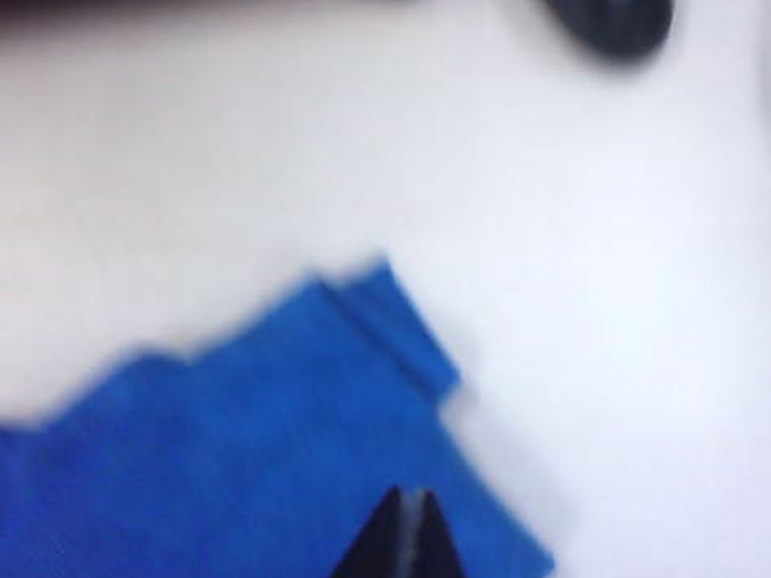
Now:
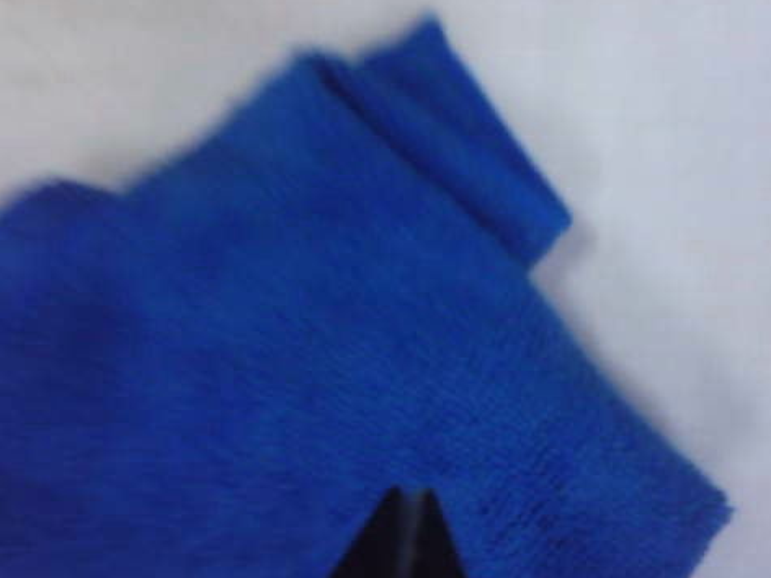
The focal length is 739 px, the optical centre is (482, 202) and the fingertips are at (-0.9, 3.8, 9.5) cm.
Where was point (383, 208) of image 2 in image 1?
[350, 361]
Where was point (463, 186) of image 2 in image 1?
[397, 353]
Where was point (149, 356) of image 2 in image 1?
[203, 451]
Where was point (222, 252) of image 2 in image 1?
[253, 386]
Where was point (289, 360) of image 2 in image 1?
[290, 454]
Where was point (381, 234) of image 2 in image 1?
[349, 377]
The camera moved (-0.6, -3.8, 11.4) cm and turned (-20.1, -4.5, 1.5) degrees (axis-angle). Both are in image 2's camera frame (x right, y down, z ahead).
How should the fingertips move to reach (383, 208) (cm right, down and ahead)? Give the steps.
Match in image 1: (350, 361)
Lens distortion: small
Without the rotation = (350, 361) rotated by (20.1, 4.5, -1.5) degrees = (412, 101)
Disparity in y = 101 − 208 = -107 px
Pixels from centre = 101 − 202 = -101 px
Depth = (focal length × move down − pixels from centre × move ahead) ÷ disparity = (739 × (-3.8) − (-101) × 11.4) ÷ (-107) = (-2808.2 − (-1151.4)) ÷ (-107) = -1656.8 ÷ (-107) = 15.5 cm
Right of the camera = (x − centre x) × depth ÷ focal length = (383 − 482) × 15.5 ÷ 739 = -2.1 cm
Down from the camera = (y − centre y) × depth ÷ focal length = (208 − 202) × 15.5 ÷ 739 = 0.1 cm
Offset = (right, down, depth) − fingertips = (-2.1, 0.1, 15.5) − (-0.9, 3.8, 9.5) = (-1.2, -3.7, 6.0) cm
Between the fingers? no
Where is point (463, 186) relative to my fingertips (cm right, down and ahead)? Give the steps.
Match in image 1: (397, 353)
Lens distortion: small
Without the rotation = (397, 353) rotated by (20.1, 4.5, -1.5) degrees = (457, 92)
Disparity in y = 92 − 186 = -94 px
Pixels from centre = 92 − 202 = -110 px
Depth = (focal length × move down − pixels from centre × move ahead) ÷ disparity = (739 × (-3.8) − (-110) × 11.4) ÷ (-94) = (-2808.2 − (-1254)) ÷ (-94) = -1554.2 ÷ (-94) = 16.5 cm
Right of the camera = (x − centre x) × depth ÷ focal length = (463 − 482) × 16.5 ÷ 739 = -0.4 cm
Down from the camera = (y − centre y) × depth ÷ focal length = (186 − 202) × 16.5 ÷ 739 = -0.4 cm
Offset = (right, down, depth) − fingertips = (-0.4, -0.4, 16.5) − (-0.9, 3.8, 9.5) = (0.5, -4.2, 7.0) cm
Between the fingers? no
